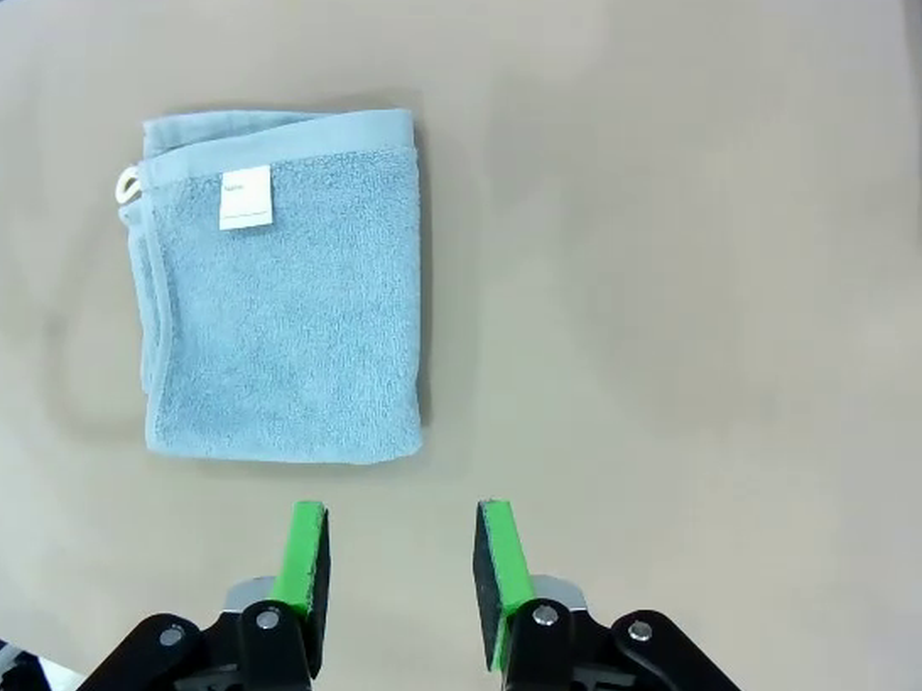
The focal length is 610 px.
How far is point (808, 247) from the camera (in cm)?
25.9
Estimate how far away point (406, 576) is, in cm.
37.1
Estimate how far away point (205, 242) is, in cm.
33.8
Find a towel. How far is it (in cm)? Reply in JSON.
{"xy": [282, 325], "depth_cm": 33.6}
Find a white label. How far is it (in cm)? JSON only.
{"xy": [244, 188], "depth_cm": 31.5}
